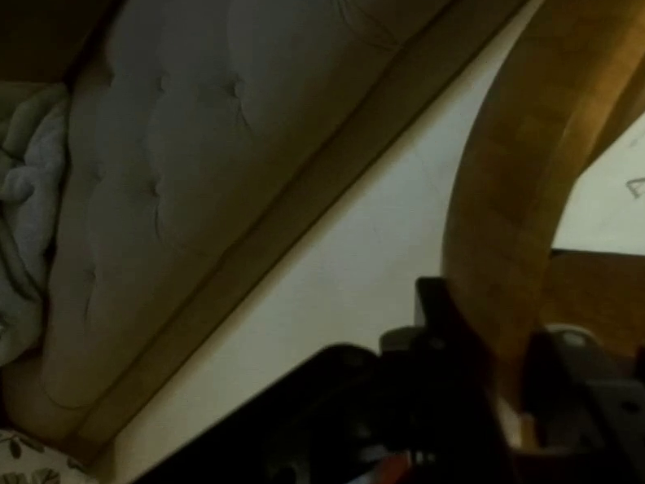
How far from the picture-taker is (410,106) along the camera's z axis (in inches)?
24.88

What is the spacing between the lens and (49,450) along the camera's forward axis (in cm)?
83.1

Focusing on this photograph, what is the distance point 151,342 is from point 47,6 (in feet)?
1.43

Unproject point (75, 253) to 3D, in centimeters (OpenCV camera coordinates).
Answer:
(-31.5, 1.5, 78.5)

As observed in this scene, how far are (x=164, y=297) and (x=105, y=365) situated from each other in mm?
145

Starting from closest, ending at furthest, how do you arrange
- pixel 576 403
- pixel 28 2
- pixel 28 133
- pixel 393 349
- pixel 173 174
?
pixel 576 403, pixel 393 349, pixel 173 174, pixel 28 2, pixel 28 133

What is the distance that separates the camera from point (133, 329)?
0.76m

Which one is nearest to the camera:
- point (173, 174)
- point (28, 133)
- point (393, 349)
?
point (393, 349)

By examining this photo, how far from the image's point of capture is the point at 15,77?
31.66 inches

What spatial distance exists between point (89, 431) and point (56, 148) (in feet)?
1.36

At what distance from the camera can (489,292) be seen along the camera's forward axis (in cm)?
13.0

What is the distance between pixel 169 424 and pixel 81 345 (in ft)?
0.54

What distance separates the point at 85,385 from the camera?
815 mm

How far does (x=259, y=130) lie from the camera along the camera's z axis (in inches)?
24.00

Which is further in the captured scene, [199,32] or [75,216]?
[75,216]

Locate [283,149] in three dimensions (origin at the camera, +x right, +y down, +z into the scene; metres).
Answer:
(-0.039, -0.095, 0.619)

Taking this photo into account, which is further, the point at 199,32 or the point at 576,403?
the point at 199,32

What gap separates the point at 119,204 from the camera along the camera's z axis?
735 millimetres

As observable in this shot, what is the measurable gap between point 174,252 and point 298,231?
0.14 metres

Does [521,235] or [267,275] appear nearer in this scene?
[521,235]

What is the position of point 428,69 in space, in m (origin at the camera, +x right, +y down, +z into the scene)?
(0.109, -0.176, 0.603)

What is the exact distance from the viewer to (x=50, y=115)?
2.714ft

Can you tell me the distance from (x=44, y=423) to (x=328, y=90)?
24.25 inches
